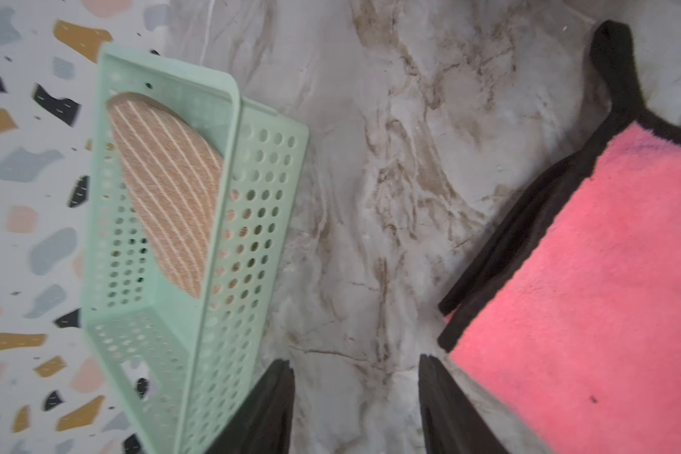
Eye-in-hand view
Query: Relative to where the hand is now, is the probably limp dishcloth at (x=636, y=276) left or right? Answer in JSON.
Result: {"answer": "right"}
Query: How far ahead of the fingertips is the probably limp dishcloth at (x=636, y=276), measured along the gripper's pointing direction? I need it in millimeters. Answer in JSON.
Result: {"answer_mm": 48}
